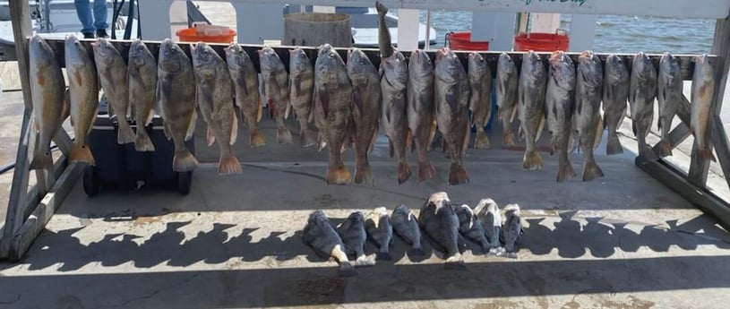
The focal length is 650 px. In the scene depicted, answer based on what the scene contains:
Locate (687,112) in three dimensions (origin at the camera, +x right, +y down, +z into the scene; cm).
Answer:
(257, -33, 518)

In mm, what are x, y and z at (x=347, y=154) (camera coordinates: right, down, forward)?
(-166, 0, 6371)

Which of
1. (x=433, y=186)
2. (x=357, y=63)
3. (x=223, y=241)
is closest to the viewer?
(x=357, y=63)

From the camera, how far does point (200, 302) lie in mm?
3615

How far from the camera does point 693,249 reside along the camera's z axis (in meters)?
4.39

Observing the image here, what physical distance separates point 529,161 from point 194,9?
9083 mm

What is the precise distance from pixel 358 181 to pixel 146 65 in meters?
1.37

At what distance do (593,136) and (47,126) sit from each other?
3292 mm

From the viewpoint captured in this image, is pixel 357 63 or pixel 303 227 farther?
pixel 303 227

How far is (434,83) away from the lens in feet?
12.1

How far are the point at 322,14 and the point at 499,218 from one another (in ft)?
9.02

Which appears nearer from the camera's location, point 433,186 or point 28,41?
point 28,41

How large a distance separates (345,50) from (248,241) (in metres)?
1.46

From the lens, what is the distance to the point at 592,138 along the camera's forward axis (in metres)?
4.01

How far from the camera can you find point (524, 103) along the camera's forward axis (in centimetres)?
384

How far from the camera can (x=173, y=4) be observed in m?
7.47

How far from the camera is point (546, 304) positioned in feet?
12.1

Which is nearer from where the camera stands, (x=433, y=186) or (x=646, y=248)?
(x=646, y=248)

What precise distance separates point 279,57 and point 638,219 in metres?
3.00

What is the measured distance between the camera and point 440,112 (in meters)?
3.72

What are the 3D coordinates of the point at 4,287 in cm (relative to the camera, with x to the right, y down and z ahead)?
(-205, 76, 369)

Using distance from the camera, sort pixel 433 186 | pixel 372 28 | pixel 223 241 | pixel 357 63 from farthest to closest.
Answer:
pixel 372 28, pixel 433 186, pixel 223 241, pixel 357 63

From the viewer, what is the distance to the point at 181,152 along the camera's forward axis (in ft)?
12.5
